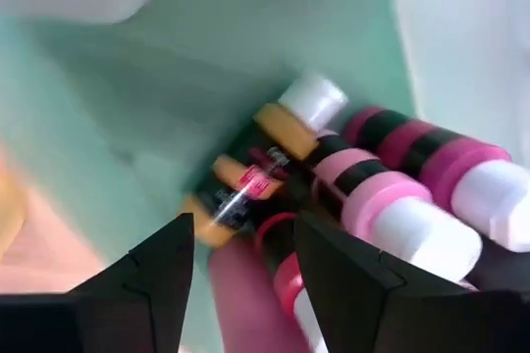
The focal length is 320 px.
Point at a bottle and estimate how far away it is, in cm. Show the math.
Location: (249, 172)
Opposite edges: (237, 136), (286, 179)
Apparent size = sqrt((286 - 237)^2 + (179 - 136)^2) = 65 px
True size: about 3.2 cm
Depth = focal length * true size / apparent size = 320 * 3.2 / 65 = 15.8 cm
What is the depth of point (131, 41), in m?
0.15
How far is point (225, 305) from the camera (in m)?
0.16
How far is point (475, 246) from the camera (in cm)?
10.0
